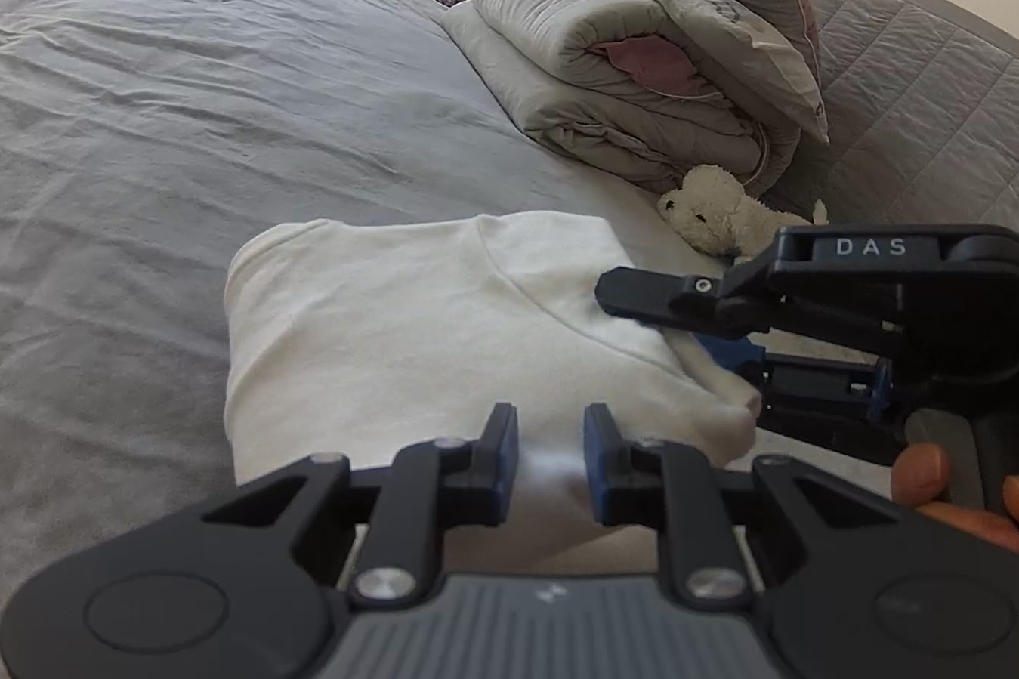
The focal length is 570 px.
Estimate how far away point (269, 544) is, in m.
0.06
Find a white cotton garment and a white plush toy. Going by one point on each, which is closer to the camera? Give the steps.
White cotton garment: pixel (370, 341), depth ≈ 17.0 cm
White plush toy: pixel (714, 215), depth ≈ 71.0 cm
Compare the depths: 17.0 < 71.0
Closer: white cotton garment
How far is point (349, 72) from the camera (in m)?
0.60
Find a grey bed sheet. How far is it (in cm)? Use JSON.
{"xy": [169, 86], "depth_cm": 36.0}
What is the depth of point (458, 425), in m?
0.15
